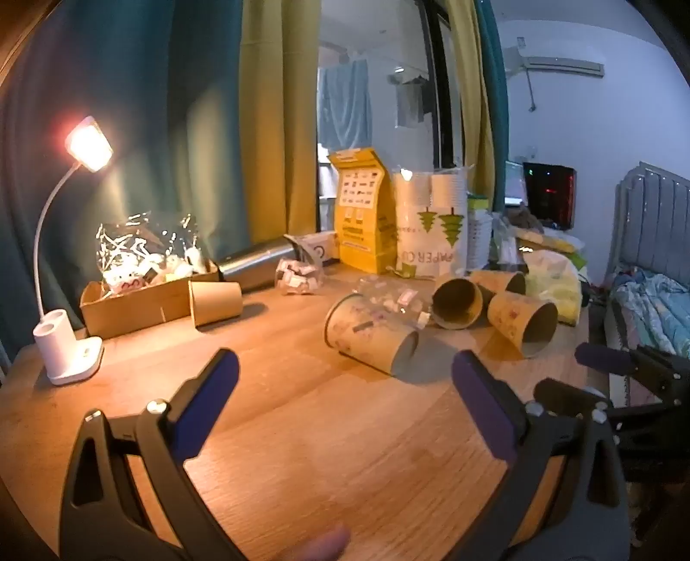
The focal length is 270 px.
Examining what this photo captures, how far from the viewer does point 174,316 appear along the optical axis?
0.373 metres

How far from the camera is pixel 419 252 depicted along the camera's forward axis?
0.498 meters

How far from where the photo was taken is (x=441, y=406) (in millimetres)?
215

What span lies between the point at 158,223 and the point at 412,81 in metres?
2.249

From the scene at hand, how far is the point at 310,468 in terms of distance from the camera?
0.161 m

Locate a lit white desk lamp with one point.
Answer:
(69, 345)

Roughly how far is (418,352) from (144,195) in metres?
0.527

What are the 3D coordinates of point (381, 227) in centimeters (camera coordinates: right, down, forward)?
(7.8, -10.7, 52.5)

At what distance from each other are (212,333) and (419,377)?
284mm

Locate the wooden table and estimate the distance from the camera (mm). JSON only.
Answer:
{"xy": [302, 414], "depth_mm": 215}

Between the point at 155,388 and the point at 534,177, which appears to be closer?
the point at 155,388

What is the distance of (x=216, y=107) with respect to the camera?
0.347 m

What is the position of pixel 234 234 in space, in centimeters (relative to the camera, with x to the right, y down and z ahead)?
(-20.9, -8.9, 47.7)

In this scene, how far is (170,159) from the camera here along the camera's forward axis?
0.410 metres

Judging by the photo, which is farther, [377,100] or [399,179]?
[377,100]

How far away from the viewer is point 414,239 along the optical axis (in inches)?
19.46

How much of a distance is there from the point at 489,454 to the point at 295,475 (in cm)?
15.3

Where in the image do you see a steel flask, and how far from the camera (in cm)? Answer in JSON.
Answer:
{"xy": [259, 263], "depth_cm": 48.0}

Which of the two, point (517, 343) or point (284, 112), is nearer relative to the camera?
point (517, 343)

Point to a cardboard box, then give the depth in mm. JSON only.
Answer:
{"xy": [142, 298], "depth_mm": 325}

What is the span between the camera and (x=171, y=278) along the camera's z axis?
37.3cm
